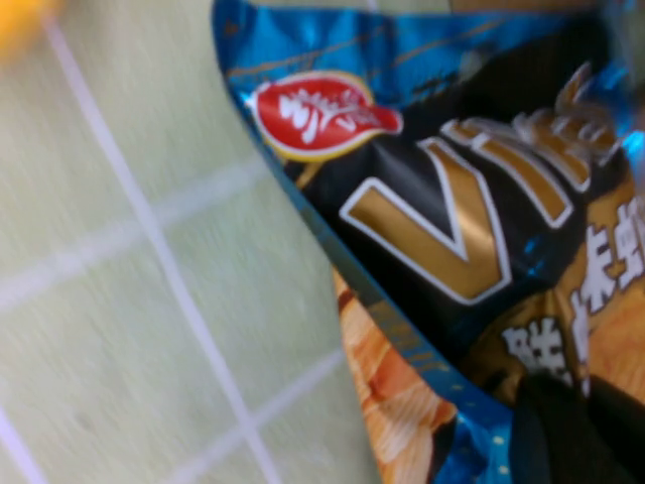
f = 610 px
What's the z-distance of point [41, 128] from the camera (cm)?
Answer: 11.1
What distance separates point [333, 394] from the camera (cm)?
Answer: 15.0
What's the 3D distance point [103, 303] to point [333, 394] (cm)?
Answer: 6.1
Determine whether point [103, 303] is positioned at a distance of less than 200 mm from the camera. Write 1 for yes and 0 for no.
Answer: 1
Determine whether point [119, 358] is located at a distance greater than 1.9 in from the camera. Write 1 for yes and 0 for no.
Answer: 1
